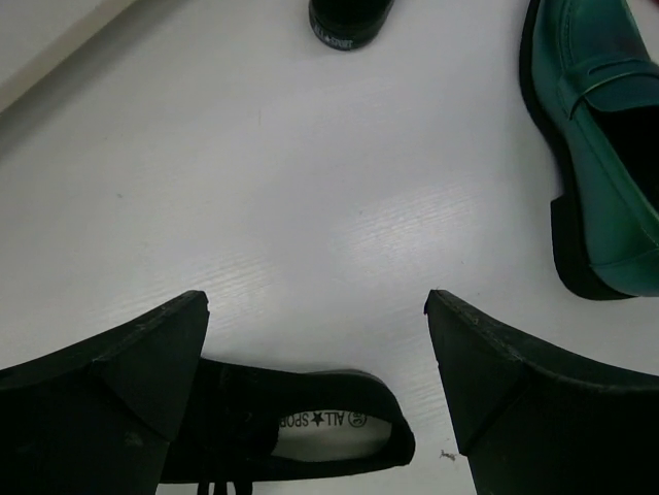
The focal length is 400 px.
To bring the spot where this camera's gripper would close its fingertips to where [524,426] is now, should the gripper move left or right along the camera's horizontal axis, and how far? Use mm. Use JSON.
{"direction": "right", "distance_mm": 43}

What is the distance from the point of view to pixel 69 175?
31.3 cm

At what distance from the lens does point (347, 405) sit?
0.248 m

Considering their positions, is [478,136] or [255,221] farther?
[478,136]

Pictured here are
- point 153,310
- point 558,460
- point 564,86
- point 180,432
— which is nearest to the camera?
point 558,460

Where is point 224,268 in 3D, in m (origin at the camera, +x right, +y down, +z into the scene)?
(-0.083, 0.012, 0.312)

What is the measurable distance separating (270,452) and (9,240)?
0.823ft

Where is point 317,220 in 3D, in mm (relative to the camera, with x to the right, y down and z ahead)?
(-12, -26, 323)

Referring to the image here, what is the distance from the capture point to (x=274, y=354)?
0.304m

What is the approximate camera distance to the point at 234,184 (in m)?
0.322

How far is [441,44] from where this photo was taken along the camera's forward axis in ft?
1.168

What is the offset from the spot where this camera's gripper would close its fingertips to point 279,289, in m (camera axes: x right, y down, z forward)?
(-0.035, 0.012, 0.163)

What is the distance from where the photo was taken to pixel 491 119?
34.9 centimetres

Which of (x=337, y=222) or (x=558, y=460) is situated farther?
(x=337, y=222)

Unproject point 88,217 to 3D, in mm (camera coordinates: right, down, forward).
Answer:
(-189, -28, 309)

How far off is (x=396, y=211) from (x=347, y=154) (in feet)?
0.206

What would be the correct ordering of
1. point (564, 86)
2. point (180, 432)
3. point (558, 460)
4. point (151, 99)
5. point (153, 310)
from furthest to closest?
point (151, 99)
point (564, 86)
point (180, 432)
point (153, 310)
point (558, 460)

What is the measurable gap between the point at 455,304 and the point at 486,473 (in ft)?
0.151

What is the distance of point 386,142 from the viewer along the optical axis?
338mm

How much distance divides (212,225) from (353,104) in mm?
155

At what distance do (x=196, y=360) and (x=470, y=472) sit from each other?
93 mm

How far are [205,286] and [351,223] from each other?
12.4 centimetres

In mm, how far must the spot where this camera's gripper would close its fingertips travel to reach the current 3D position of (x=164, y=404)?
62

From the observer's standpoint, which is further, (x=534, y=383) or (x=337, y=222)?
(x=337, y=222)

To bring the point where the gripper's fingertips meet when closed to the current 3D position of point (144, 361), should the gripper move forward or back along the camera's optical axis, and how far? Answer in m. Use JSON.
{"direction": "back", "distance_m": 0.048}

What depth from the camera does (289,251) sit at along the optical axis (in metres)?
0.317

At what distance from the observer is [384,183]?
33.2 centimetres
